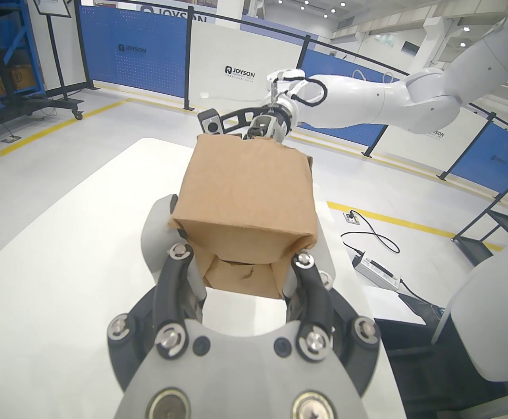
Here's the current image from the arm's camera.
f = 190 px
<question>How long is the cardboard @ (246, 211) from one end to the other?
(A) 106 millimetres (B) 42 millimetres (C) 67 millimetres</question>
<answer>A</answer>
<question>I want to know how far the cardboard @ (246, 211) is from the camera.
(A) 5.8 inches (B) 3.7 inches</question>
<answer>B</answer>
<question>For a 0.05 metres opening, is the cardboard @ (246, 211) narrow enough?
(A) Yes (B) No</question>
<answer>B</answer>
